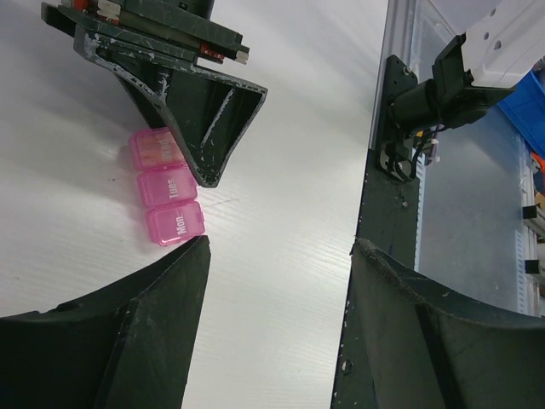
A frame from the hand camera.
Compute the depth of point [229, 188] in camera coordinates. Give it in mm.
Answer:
around 311 mm
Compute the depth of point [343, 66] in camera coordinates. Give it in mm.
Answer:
around 447 mm
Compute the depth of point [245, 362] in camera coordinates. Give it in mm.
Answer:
around 292 mm
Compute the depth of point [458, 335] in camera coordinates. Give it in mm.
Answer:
around 61 mm
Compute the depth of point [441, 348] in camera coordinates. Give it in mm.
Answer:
around 67 mm
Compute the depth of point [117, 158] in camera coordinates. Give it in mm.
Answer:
around 256 mm
